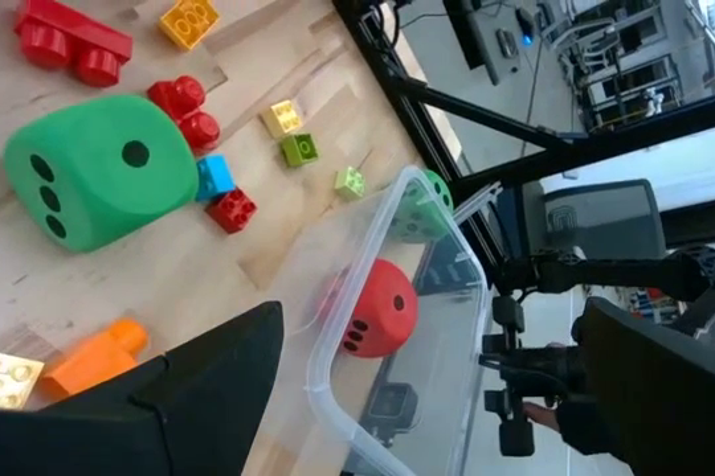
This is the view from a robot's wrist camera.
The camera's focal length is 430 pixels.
- How far away from the fingertips is the red block located at (232, 210), in centimetres? Reply in plain English.
- I estimate 31.5cm.
- How far should you strafe to line up with the green die located at (99, 163), in centimetres? Reply in plain English.
- About 17.8cm left, I think.
- To have my jaws aim straight at the green die located at (99, 163), which way in my camera view: up or down? Reply in plain English.
- Needs to go up.
- Compute the distance along the gripper's forward axis from the finger tips to the green die located at (99, 163). Measure in centimetres. Reply in plain English.
- 14.9cm in the pointing direction.
